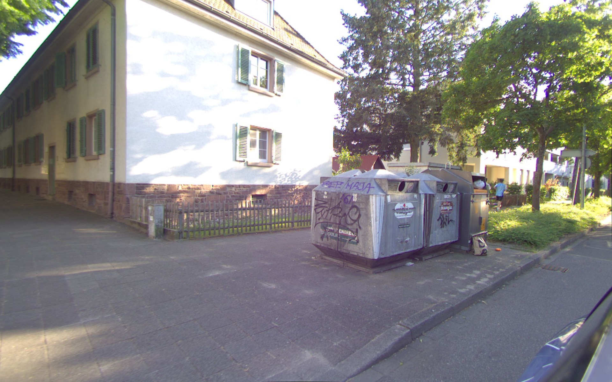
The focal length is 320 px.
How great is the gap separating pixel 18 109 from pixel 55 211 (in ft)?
49.5

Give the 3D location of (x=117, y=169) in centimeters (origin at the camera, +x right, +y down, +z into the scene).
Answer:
(-540, -51, 927)

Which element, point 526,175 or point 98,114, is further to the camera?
point 526,175

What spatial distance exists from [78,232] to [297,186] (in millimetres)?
8640

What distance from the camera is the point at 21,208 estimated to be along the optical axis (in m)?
11.1

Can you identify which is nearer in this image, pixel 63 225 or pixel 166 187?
pixel 63 225

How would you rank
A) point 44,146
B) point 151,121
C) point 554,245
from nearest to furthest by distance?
point 554,245 → point 151,121 → point 44,146

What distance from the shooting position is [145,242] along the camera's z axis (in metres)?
6.55

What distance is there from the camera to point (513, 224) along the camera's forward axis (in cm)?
865

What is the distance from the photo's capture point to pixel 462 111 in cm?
1587

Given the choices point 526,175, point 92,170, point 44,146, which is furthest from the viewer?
point 526,175

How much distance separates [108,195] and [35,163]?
10.8 metres

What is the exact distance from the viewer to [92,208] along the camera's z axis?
1067cm

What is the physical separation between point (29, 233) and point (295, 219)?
6.17 metres

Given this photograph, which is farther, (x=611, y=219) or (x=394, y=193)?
(x=611, y=219)

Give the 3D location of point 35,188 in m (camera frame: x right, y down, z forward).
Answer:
(-14.19, 0.08, 16.83)

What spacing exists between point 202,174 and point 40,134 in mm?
10889

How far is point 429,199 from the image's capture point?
5834mm

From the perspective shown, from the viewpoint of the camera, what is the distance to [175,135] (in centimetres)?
995

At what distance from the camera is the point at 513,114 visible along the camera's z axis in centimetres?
1136

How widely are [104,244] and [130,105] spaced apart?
4.38 meters

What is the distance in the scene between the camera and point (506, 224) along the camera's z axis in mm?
8601

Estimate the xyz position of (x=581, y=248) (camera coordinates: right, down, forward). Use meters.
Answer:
(7.15, 1.51, 8.09)
